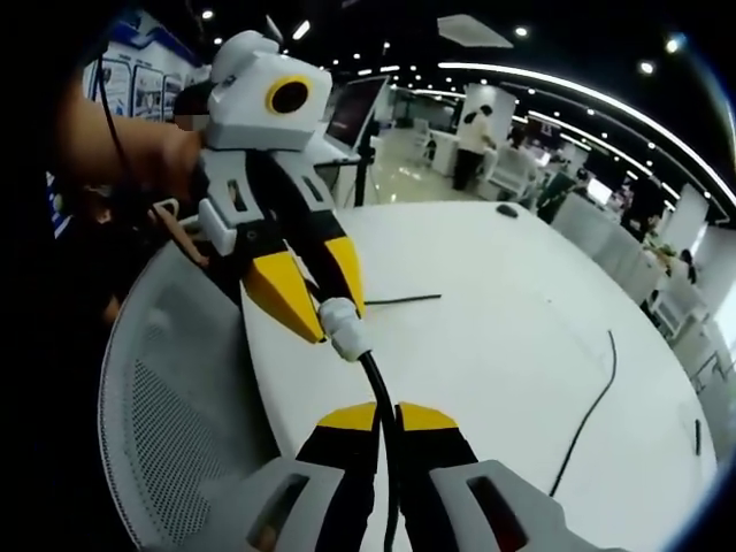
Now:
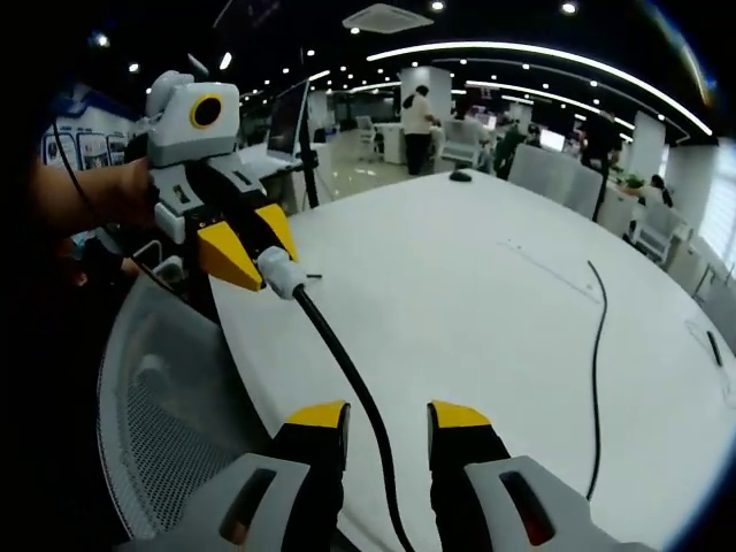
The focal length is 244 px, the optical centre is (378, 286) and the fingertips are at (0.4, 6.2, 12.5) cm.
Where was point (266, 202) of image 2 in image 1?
[338, 233]
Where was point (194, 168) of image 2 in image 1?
[257, 161]
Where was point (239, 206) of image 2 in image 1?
[306, 231]
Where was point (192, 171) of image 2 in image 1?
[254, 165]
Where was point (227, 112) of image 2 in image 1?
[312, 103]
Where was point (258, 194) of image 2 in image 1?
[329, 217]
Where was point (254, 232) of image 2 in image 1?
[318, 267]
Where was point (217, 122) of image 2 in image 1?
[298, 113]
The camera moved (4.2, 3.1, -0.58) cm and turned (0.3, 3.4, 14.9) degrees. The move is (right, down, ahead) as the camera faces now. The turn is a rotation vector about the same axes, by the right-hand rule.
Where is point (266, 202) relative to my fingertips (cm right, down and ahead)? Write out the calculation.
Same point in image 1: (338, 233)
Lens distortion: too large to triangulate
Depth by eye ~ 15.0 cm
Right of the camera ~ -7.8 cm
Down from the camera ~ -5.8 cm
From the fingertips = (right, down, depth) - fingertips = (-7.8, -5.8, 15.0) - (0.4, 6.2, 12.5) = (-8.2, -12.0, 2.5) cm
Between the fingers? no
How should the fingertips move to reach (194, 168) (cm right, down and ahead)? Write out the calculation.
Same point in image 1: (257, 161)
Lens distortion: too large to triangulate
Depth by eye ~ 13.7 cm
Right of the camera ~ -14.7 cm
Down from the camera ~ -9.5 cm
From the fingertips = (right, down, depth) - fingertips = (-14.7, -9.5, 13.7) - (0.4, 6.2, 12.5) = (-15.1, -15.7, 1.2) cm
Between the fingers? no
